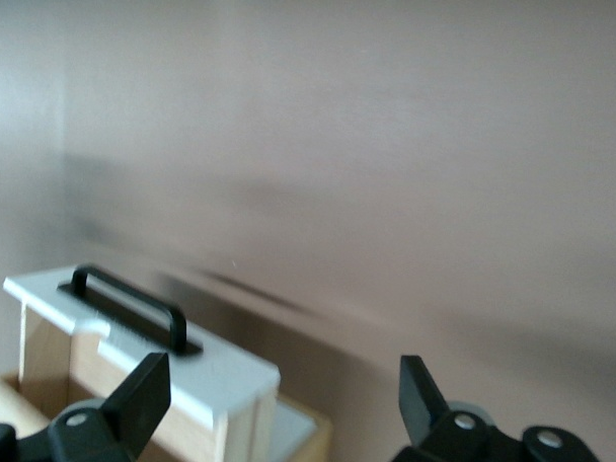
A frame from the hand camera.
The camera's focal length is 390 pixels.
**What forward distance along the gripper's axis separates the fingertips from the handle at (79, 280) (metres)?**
0.246m

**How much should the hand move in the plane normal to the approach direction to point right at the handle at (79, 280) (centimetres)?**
Left: 23.5cm and down: 3.2cm

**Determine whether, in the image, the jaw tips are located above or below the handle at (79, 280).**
Below

